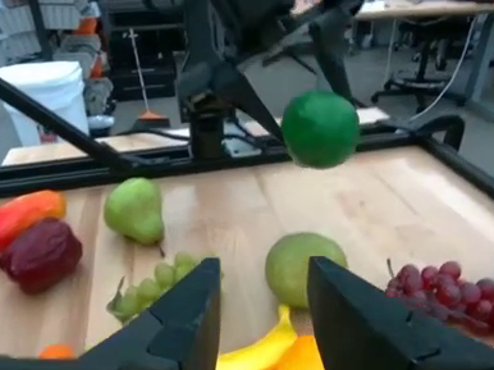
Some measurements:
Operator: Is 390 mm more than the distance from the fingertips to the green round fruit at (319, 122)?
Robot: Yes.
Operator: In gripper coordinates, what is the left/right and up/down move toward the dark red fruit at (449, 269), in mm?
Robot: 205 mm to the right, 142 mm down.
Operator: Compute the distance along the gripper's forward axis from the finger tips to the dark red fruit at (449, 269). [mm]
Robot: About 249 mm.
